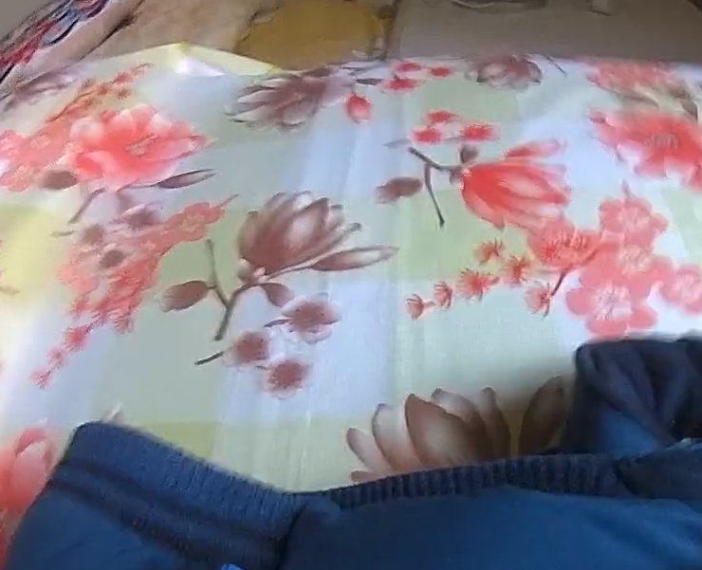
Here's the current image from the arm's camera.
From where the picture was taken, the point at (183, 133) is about 12.9 in away.
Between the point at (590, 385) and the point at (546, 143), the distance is 6.5 in.
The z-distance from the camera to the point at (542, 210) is 9.2 in.
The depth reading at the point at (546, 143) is 10.6 in.
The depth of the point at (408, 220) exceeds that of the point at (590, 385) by 4.0 in.
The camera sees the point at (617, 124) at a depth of 10.9 in.
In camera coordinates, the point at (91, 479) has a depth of 5.5 in.
